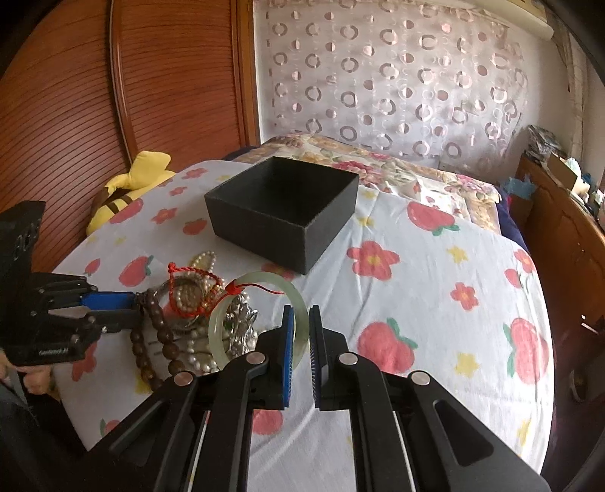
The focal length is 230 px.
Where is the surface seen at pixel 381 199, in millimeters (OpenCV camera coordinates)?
(119, -82, 324)

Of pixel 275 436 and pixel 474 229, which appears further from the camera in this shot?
pixel 474 229

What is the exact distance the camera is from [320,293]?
20.7cm

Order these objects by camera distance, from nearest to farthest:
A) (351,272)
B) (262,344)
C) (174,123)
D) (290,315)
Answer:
(262,344) → (290,315) → (351,272) → (174,123)

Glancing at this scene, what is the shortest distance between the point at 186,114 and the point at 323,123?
4.543 ft

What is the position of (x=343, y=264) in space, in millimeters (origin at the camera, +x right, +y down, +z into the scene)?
(42, 9, 232)

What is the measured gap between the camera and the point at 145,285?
0.700 feet

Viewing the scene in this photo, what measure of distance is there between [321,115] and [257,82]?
746mm

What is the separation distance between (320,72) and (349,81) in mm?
270

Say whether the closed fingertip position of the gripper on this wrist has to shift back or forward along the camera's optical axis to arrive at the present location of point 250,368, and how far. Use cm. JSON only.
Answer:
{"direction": "back", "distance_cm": 5.7}

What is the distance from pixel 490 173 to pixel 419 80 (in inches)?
38.56

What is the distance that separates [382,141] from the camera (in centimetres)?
176.0

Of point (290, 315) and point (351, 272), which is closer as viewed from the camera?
point (290, 315)

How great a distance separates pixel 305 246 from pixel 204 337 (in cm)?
11.2

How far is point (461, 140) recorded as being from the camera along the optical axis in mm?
1402

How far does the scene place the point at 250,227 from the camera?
0.216m

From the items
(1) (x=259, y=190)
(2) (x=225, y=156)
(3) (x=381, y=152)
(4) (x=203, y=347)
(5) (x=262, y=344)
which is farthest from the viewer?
(3) (x=381, y=152)

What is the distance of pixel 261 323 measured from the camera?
0.608 ft

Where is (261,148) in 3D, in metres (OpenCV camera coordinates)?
(-0.220, -0.589, 1.186)

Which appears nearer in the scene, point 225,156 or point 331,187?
point 331,187

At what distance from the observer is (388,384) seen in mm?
71

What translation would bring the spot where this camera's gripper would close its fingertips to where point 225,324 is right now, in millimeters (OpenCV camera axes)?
(-58, 15, 33)

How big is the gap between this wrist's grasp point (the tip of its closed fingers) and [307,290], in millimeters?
81

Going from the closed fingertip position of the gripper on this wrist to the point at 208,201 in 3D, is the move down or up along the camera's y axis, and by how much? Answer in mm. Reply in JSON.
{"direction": "up", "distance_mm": 93}

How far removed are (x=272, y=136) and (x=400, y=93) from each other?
1.317 metres

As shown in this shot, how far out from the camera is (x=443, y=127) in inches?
55.99

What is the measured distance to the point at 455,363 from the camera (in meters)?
0.147
